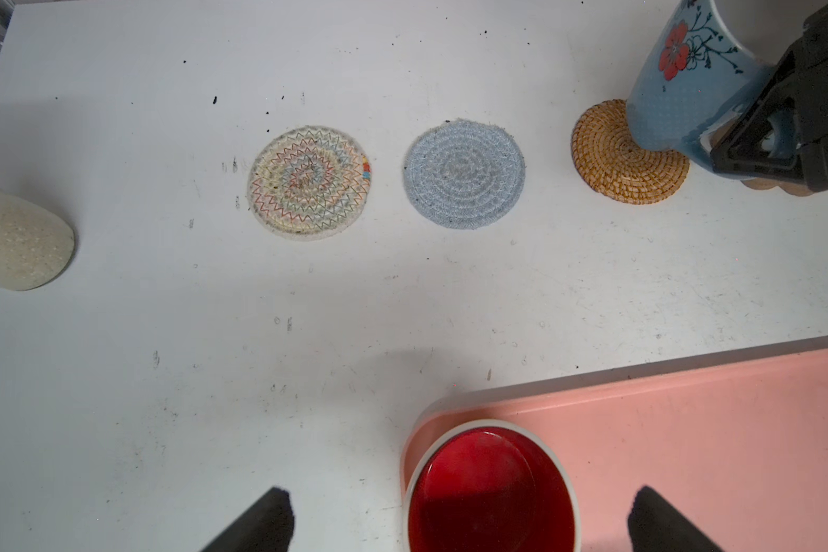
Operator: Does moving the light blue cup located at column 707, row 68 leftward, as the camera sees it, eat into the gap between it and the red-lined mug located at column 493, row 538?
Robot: yes
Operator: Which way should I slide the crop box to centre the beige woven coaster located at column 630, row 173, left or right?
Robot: right
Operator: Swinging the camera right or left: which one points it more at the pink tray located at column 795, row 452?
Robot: right
